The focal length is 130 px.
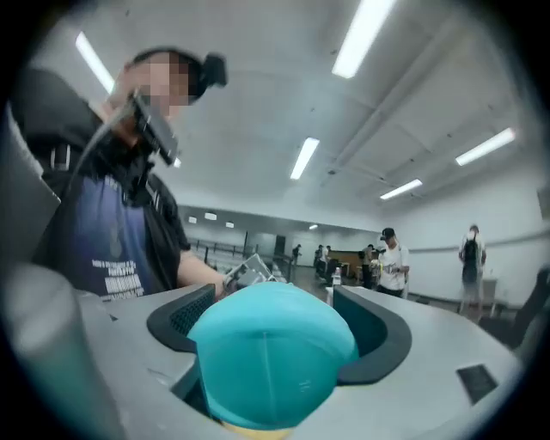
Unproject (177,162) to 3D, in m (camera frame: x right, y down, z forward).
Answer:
(-3.060, -1.813, 3.371)

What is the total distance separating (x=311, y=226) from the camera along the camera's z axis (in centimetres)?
506.6

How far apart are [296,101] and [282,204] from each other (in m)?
2.762

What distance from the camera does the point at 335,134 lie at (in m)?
2.375

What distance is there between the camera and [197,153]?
10.671 feet

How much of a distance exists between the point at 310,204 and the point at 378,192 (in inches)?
100.42

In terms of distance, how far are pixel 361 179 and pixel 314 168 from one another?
1.502 meters

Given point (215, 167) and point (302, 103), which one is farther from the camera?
point (215, 167)

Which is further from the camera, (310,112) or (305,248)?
(305,248)

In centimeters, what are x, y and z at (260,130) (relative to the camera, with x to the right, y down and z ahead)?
(-29.4, -202.7, 258.3)

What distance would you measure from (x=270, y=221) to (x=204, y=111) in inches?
153.60

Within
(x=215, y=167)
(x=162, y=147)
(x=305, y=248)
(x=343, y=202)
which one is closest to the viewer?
(x=162, y=147)

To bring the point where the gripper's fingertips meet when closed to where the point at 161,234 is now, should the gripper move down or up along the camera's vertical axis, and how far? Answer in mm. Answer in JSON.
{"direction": "up", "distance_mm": 25}

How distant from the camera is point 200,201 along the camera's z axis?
3798 millimetres

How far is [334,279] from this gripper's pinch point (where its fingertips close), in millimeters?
1909

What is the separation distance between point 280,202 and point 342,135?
8.164ft

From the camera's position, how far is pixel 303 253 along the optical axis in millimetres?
5015

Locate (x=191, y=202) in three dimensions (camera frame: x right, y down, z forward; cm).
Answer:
(-266.9, -56.5, 376.5)

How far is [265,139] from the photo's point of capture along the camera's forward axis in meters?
2.818

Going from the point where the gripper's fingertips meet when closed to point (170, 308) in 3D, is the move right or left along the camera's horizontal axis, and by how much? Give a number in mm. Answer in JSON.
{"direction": "left", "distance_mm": 48}

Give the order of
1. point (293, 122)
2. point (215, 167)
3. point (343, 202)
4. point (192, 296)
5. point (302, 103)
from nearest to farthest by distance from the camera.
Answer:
point (192, 296) → point (302, 103) → point (293, 122) → point (215, 167) → point (343, 202)

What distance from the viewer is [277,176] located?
3.852m

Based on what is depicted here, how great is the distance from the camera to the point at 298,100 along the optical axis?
72.76 inches

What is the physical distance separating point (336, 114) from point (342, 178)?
6.630ft

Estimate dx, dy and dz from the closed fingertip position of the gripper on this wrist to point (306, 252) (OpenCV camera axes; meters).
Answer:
(1.308, 1.246, 4.919)

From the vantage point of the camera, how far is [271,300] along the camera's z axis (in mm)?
68

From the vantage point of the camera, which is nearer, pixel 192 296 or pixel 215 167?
pixel 192 296
